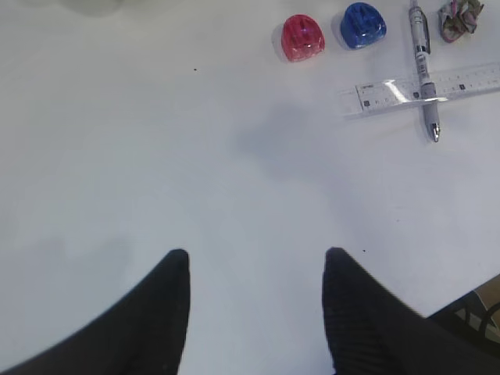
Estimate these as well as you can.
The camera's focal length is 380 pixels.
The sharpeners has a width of 0.04 metres.
